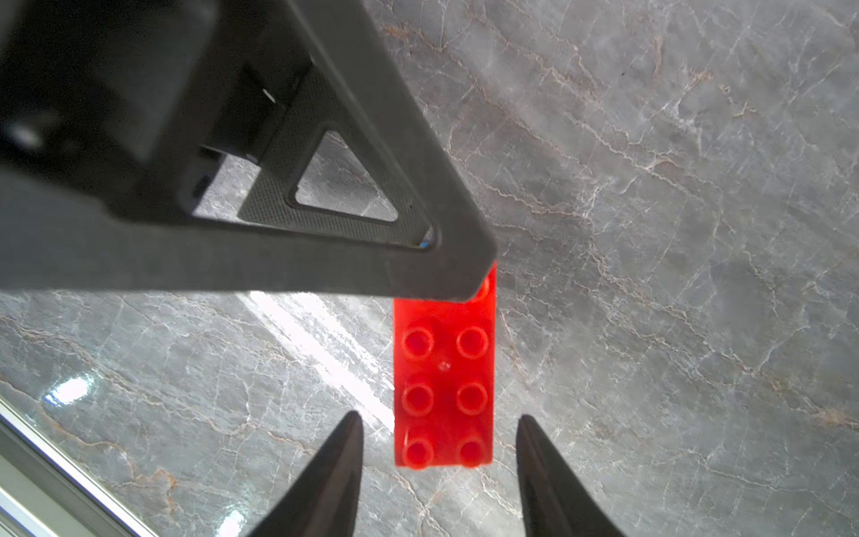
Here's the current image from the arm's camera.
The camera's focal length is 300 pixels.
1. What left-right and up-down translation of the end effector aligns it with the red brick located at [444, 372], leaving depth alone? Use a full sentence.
Getting the TCP in line with the red brick located at [444, 372] takes 0.1 cm right and 2.2 cm up.
